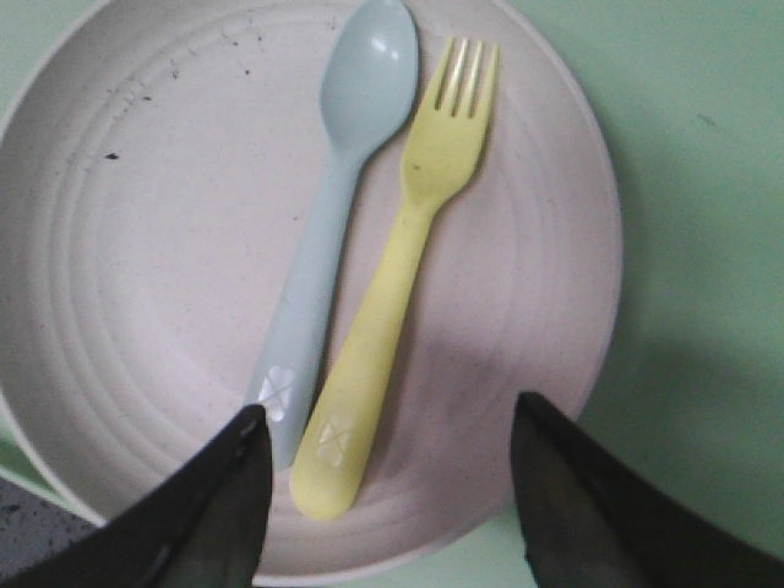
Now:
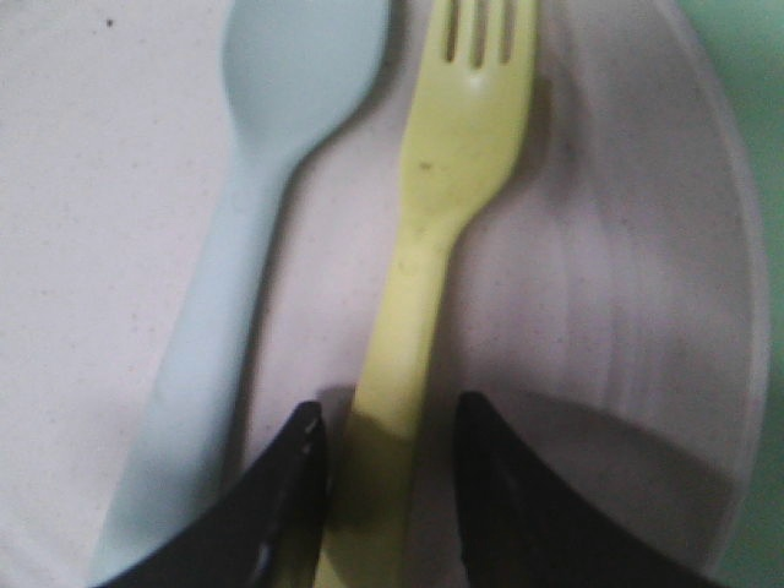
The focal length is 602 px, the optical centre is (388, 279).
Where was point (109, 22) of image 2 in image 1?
[247, 72]
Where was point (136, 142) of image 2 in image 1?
[261, 145]
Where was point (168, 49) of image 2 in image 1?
[284, 89]
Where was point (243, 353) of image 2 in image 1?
[326, 276]
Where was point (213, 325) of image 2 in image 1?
[308, 258]
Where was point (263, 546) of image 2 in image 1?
on the gripper
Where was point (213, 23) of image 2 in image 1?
[314, 74]
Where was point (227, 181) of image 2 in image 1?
[319, 170]
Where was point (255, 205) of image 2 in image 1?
[338, 183]
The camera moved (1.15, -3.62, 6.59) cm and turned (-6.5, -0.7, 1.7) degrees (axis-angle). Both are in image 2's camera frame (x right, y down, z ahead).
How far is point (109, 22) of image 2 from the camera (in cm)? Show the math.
In image 1: (247, 72)
Lens distortion: small
Without the rotation = (247, 72) rotated by (6.5, 0.7, -1.7) degrees = (241, -3)
Disparity in x = 241 - 109 = 132 px
Pixels from centre = 241 - 388 = -147 px
Depth = (focal length * move right - pixels from centre * move ahead) / disparity = (602 * 1.15 - (-147) * 6.59) / 132 = (692.3 - (-968.73)) / 132 = 1661.03 / 132 = 12.6 cm
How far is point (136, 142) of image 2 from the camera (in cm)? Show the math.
In image 1: (261, 145)
Lens distortion: small
Without the rotation = (261, 145) rotated by (6.5, 0.7, -1.7) degrees = (260, 75)
Disparity in x = 260 - 136 = 124 px
Pixels from centre = 260 - 388 = -128 px
Depth = (focal length * move right - pixels from centre * move ahead) / disparity = (602 * 1.15 - (-128) * 6.59) / 124 = (692.3 - (-843.52)) / 124 = 1535.82 / 124 = 12.4 cm
